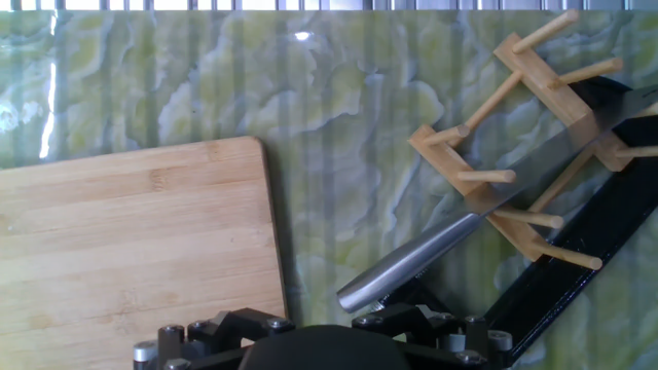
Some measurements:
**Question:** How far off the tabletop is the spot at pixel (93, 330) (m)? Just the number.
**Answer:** 0.017

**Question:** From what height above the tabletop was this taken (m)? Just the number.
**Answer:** 0.427

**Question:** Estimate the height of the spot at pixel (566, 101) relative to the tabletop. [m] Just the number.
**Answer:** 0.018

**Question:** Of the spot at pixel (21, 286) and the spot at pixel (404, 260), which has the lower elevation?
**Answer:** spot at pixel (21, 286)

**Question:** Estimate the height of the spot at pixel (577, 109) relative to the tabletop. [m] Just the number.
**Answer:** 0.017

